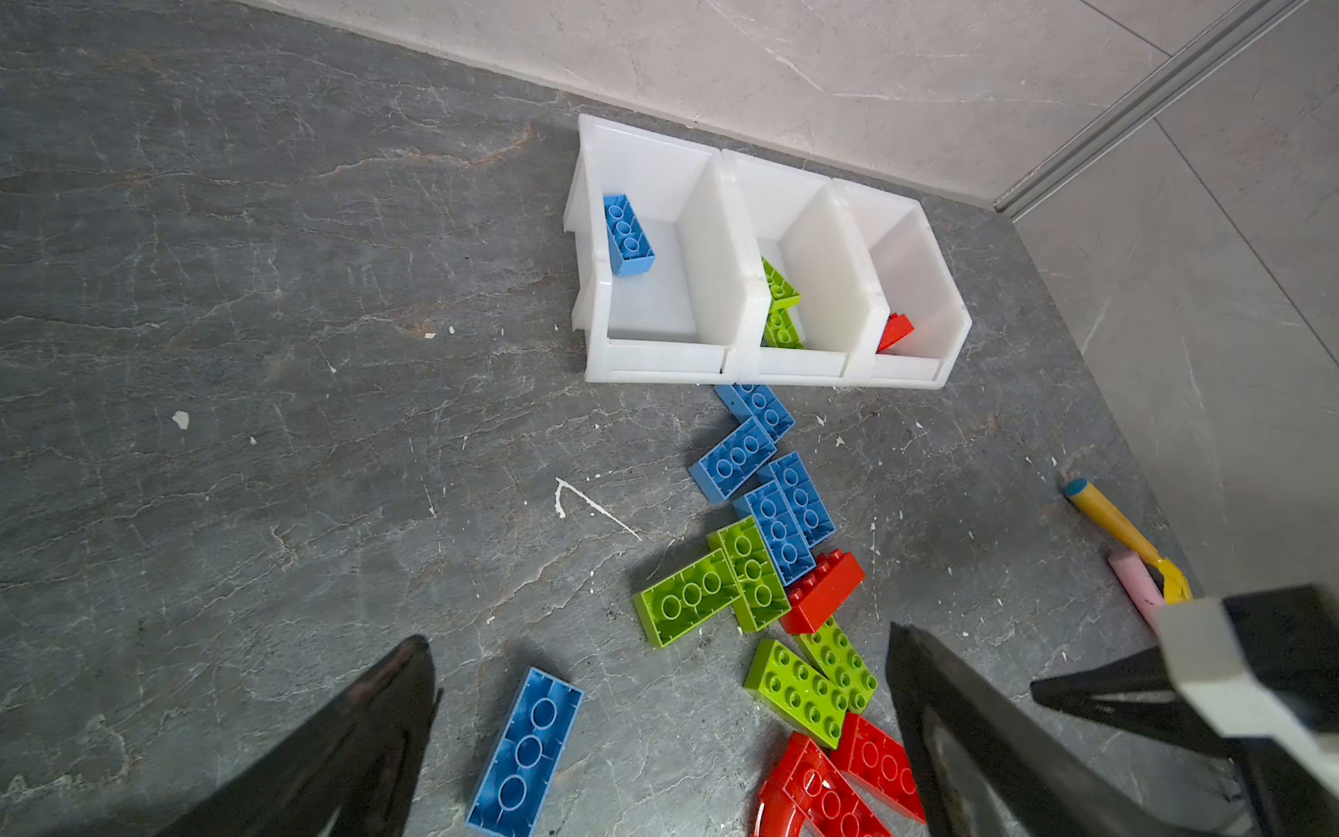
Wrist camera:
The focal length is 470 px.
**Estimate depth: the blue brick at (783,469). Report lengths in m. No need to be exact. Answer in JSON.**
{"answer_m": 0.36}

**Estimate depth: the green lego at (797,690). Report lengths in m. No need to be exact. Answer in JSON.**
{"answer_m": 0.30}

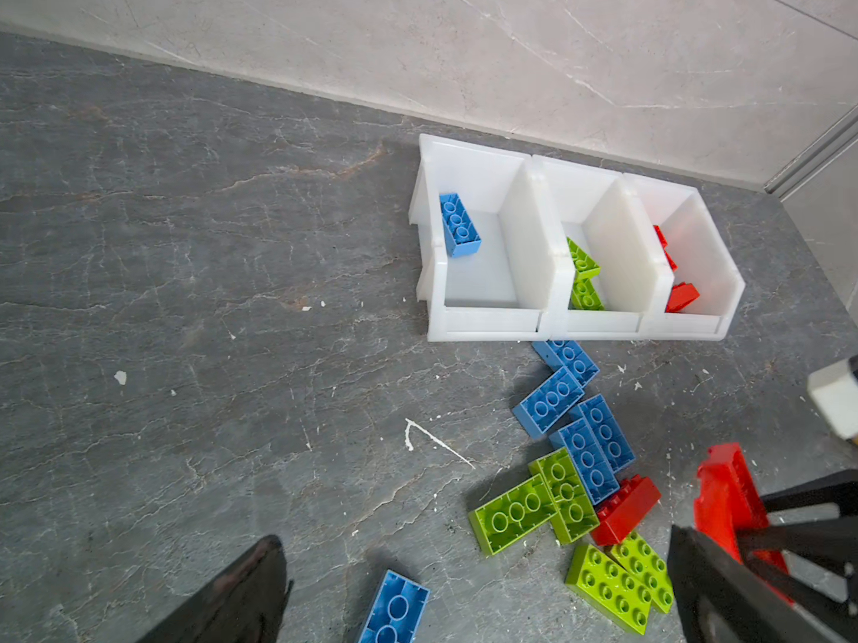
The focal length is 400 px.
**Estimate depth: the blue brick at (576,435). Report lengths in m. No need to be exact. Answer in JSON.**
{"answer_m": 0.35}

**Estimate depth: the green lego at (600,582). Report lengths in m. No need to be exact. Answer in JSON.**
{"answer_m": 0.31}

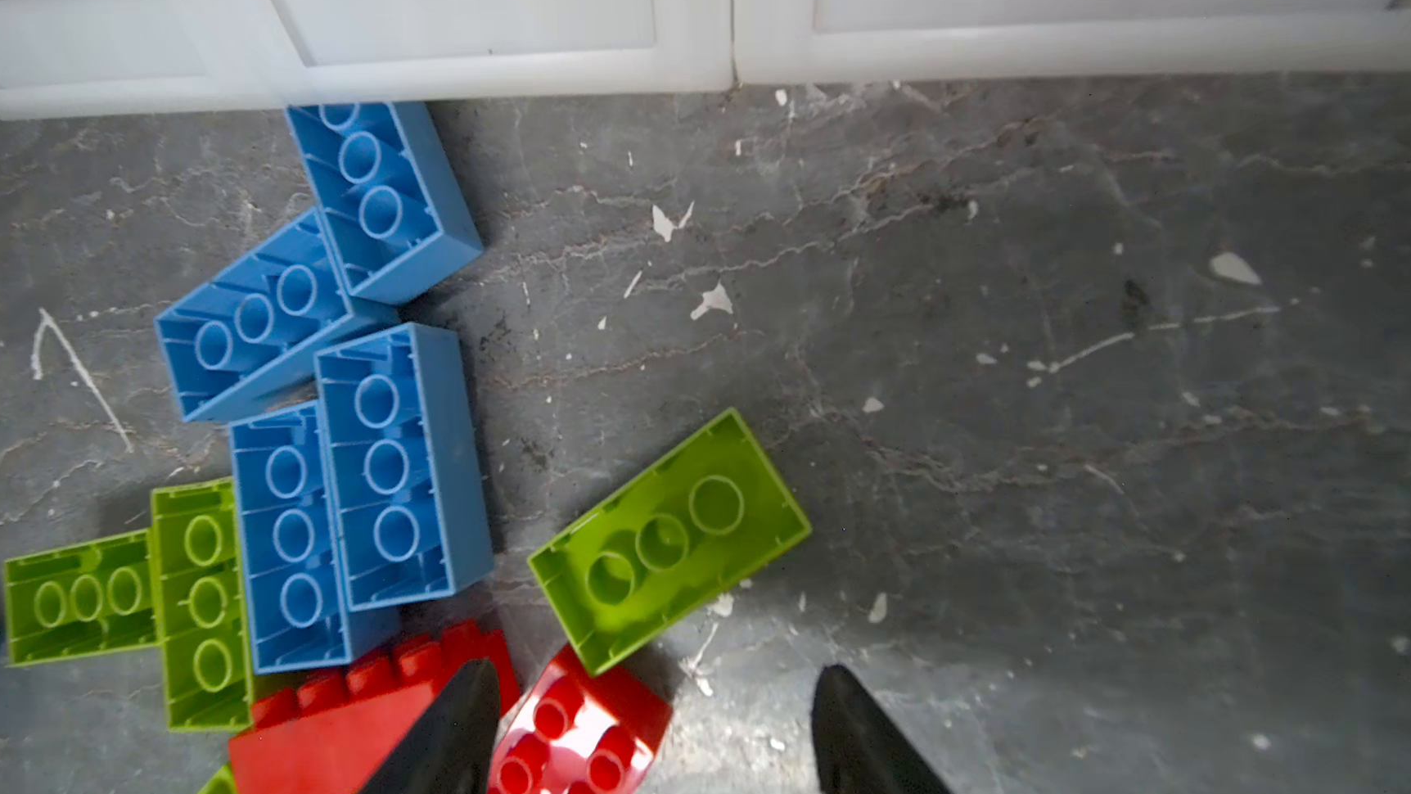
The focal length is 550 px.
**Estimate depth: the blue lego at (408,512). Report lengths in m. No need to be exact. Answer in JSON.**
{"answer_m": 0.14}

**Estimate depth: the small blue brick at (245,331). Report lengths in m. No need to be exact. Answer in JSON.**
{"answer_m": 0.16}

